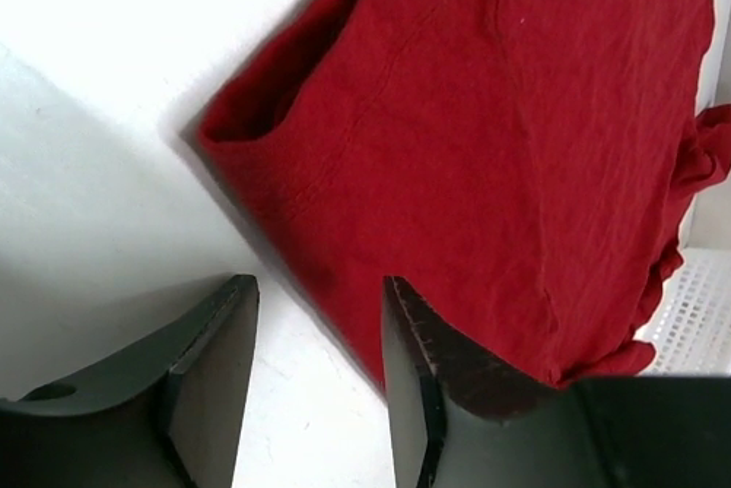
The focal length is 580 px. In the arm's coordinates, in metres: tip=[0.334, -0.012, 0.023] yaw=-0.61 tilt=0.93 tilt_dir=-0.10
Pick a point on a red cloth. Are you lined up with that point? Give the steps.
Red cloth: pixel (469, 126)
Where the gripper would land if it went straight down: (278, 269)
Offset right in the picture ≈ 0.091 m
Offset up in the picture ≈ 0.018 m
Picture right, in the arm's axes = (cos(yaw), sin(yaw)) = (cos(-0.61), sin(-0.61)) = (0.820, -0.573)
Picture up, in the arm's axes = (-sin(yaw), cos(yaw)) = (0.573, 0.820)
Move = offset right * picture right + offset up * picture up = 0.091 * (0.820, -0.573) + 0.018 * (0.573, 0.820) = (0.085, -0.037) m
Goal = tip + move = (0.334, -0.012) + (0.085, -0.037) = (0.419, -0.049) m
Distance to move = sqrt(0.085^2 + (-0.037)^2) = 0.093 m
Lined up (within 0.02 m)? 0.093 >= 0.02, so no
